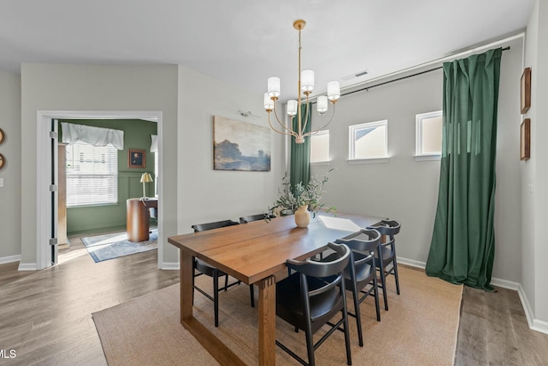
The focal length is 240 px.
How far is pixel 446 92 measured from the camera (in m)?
2.94

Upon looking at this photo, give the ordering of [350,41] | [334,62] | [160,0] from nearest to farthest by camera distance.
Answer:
1. [160,0]
2. [350,41]
3. [334,62]

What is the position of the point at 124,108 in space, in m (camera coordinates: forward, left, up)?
(3.17, 2.01, 1.00)

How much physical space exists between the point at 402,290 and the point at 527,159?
5.67 feet

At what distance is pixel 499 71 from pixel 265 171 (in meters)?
3.33

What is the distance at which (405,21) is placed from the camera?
231 cm

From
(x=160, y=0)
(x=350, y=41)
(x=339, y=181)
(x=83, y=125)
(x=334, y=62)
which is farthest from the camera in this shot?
(x=83, y=125)

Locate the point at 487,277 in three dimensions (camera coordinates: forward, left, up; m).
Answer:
(2.69, -2.38, -1.05)

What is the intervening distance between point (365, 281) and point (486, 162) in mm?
2043

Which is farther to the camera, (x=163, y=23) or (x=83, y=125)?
(x=83, y=125)

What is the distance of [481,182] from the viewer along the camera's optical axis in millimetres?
2723

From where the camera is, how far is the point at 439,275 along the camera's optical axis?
295 centimetres

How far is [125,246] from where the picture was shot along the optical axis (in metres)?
4.23

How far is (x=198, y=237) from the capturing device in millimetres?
2016

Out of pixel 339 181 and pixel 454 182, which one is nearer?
pixel 454 182

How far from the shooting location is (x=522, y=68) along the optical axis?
8.35 ft

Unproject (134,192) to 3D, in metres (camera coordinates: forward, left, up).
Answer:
(5.85, 3.43, -0.24)

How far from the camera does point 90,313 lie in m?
2.18

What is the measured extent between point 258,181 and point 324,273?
3.04m

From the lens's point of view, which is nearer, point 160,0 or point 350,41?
point 160,0

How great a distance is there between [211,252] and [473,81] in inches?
133

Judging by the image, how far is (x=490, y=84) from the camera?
2.64m

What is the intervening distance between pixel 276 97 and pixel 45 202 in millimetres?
3350
